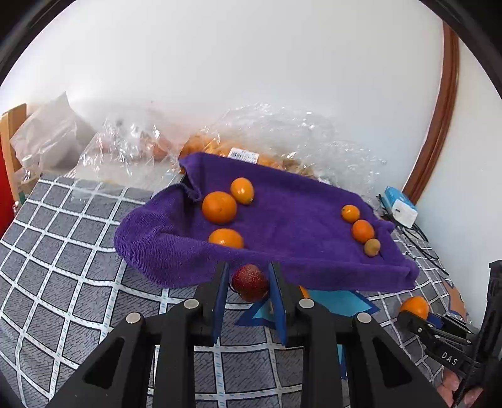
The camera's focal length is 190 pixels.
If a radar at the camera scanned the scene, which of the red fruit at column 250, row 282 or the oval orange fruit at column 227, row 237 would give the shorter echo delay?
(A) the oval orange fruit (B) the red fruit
B

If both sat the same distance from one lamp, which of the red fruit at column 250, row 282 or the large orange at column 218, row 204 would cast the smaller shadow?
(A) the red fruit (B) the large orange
A

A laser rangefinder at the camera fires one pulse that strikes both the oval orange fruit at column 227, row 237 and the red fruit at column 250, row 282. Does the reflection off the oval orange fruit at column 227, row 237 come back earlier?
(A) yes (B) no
B

